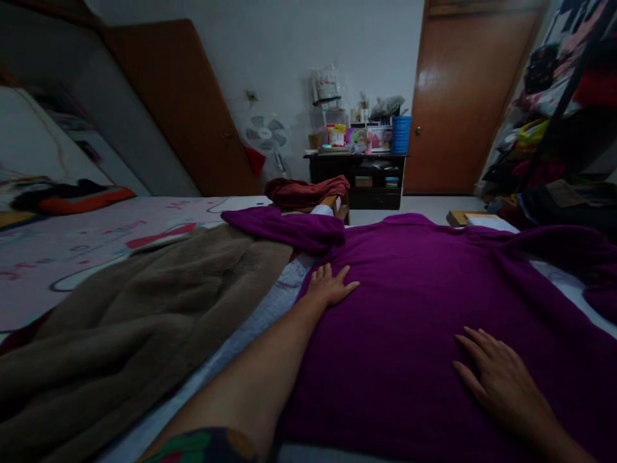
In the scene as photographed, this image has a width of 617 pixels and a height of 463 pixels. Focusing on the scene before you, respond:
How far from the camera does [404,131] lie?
1.397 metres

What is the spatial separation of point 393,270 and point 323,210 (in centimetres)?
37.5

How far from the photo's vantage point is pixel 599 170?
0.961 meters

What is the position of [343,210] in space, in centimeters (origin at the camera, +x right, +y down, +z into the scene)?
(20.2, -15.7, 113.2)

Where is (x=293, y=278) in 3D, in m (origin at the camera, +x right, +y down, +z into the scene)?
(-0.029, 0.143, 0.487)

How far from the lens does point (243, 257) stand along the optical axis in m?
0.448

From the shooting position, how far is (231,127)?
7.536 feet

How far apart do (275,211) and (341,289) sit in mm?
330

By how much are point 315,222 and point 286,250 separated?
12.2 centimetres

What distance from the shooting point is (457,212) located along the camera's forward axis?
43.33 inches

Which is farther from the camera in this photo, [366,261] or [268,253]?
[366,261]

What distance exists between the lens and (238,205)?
131.3 centimetres

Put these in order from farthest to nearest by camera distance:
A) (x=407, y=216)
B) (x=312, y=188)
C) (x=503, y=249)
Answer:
(x=312, y=188), (x=407, y=216), (x=503, y=249)

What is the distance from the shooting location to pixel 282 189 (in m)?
0.894

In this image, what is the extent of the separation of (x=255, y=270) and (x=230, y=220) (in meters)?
0.237

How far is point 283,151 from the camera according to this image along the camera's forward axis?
215.2 centimetres

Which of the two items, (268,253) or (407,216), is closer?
(268,253)

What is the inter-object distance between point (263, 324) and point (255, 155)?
247.3cm

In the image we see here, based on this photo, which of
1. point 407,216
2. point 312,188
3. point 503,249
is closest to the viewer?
point 503,249

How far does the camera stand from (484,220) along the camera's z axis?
0.596 m

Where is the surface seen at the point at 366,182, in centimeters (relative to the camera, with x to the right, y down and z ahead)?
(54.9, -63.0, 182.6)

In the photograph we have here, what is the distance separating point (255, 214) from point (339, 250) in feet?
0.876

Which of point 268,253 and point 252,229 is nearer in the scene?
point 268,253
